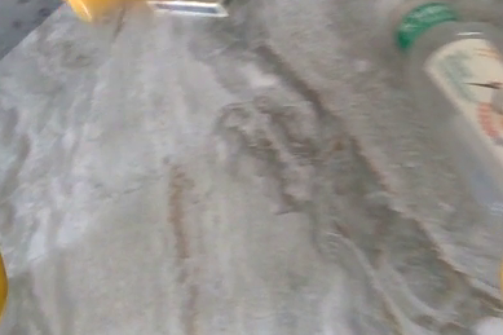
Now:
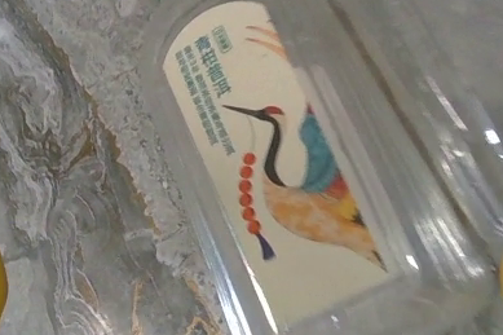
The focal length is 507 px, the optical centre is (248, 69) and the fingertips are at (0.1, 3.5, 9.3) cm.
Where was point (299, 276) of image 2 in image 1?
out of view
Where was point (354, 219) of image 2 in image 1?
out of view
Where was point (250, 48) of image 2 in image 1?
[479, 58]
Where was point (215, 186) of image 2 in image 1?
[466, 118]
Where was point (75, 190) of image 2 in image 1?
[329, 171]
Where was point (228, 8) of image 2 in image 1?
[463, 42]
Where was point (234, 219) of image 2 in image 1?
[480, 131]
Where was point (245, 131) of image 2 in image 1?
[481, 93]
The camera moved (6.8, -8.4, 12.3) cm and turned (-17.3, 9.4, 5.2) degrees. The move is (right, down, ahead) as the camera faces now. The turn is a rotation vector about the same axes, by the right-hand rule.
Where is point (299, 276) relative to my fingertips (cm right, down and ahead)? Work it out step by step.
In image 1: out of view, so can't triangulate
Depth ~ 10.6 cm
Right of the camera = (x - centre x) * depth / focal length = (299 - 248) * 10.6 / 507 = 1.1 cm
Down from the camera = (y - centre y) * depth / focal length = (276 - 69) * 10.6 / 507 = 4.3 cm
Offset = (right, down, depth) - fingertips = (1.1, 4.3, 10.6) - (0.1, 3.5, 9.3) = (1.0, 0.8, 1.3) cm
Is that point where the fingertips would close? maybe
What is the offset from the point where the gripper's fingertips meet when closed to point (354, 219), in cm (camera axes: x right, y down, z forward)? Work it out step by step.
In image 1: out of view, so can't triangulate
Depth ~ 10.5 cm
Right of the camera = (x - centre x) * depth / focal length = (354 - 248) * 10.5 / 507 = 2.2 cm
Down from the camera = (y - centre y) * depth / focal length = (219 - 69) * 10.5 / 507 = 3.1 cm
Offset = (right, down, depth) - fingertips = (2.2, 3.1, 10.5) - (0.1, 3.5, 9.3) = (2.1, -0.4, 1.2) cm
Is that point where the fingertips would close? maybe
